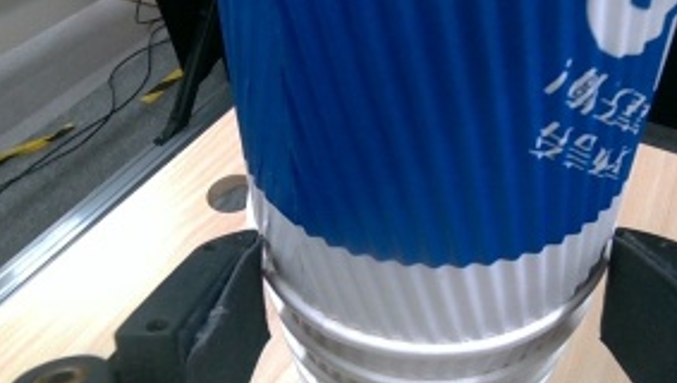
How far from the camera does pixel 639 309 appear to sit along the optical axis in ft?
0.26

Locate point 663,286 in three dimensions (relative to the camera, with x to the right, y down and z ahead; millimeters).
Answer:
(50, 14, 74)

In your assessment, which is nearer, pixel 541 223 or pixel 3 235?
pixel 541 223

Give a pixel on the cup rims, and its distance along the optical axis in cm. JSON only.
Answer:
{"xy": [429, 338], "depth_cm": 8.2}

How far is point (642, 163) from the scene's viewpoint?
47.5 centimetres

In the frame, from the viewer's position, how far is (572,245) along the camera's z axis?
0.242ft

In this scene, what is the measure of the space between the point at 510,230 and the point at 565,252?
1.3 centimetres

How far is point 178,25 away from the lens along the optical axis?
1.60m

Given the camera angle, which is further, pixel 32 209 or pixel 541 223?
pixel 32 209

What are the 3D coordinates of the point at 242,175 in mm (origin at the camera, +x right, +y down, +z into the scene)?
(-90, -14, 511)

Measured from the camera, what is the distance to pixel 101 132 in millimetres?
1634

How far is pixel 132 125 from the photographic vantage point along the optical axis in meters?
1.65

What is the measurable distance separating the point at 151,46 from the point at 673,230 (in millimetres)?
1906

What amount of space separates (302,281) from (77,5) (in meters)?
1.93

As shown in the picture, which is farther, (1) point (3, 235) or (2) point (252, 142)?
(1) point (3, 235)

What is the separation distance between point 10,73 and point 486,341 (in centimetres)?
210.8

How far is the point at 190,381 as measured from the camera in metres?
0.07

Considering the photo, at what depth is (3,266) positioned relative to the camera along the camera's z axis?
1.29 metres
